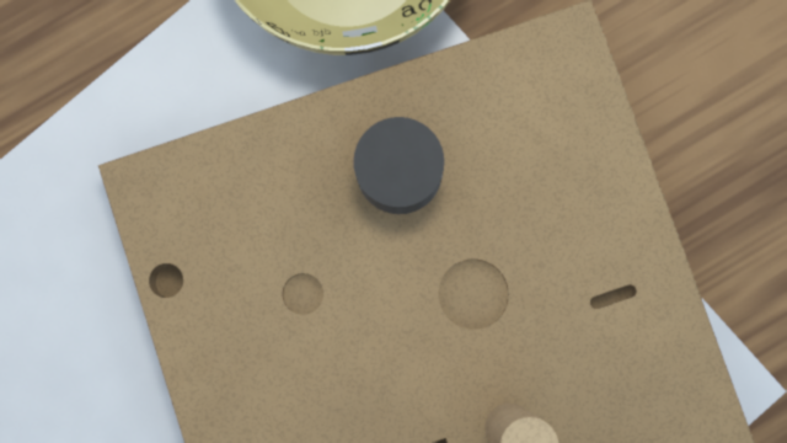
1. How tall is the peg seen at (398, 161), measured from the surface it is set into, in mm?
roughly 24 mm
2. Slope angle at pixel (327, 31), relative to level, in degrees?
roughly 41°
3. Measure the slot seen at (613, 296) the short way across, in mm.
roughly 5 mm
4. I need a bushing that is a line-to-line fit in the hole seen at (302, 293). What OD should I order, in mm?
roughly 16 mm
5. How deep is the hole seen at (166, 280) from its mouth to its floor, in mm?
roughly 12 mm
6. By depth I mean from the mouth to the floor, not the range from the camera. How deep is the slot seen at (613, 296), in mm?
roughly 8 mm
